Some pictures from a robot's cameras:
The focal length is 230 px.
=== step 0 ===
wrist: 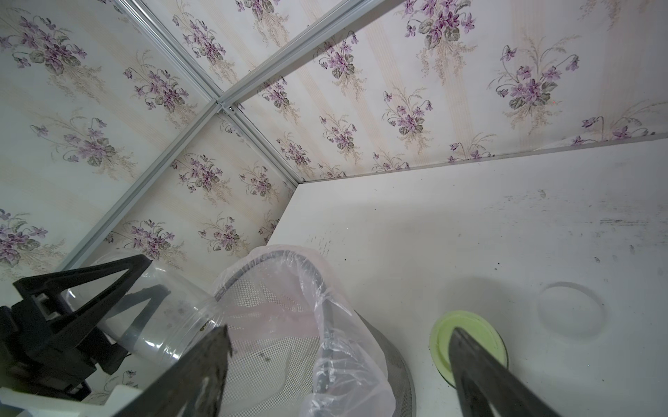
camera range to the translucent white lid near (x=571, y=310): 0.324 m
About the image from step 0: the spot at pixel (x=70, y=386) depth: 0.196 m
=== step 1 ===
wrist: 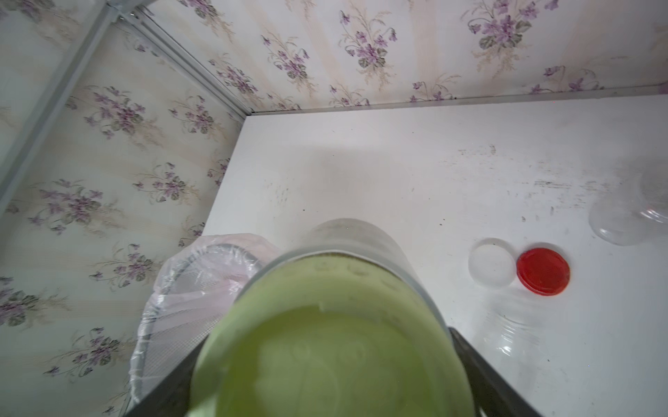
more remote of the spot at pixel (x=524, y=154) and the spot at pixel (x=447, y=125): the spot at pixel (x=447, y=125)
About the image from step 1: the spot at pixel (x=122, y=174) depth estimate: 0.606 m
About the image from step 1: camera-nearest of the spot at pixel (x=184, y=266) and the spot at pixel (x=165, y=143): the spot at pixel (x=184, y=266)
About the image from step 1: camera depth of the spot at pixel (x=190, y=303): 0.336 m
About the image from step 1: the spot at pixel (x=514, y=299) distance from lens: 0.360 m
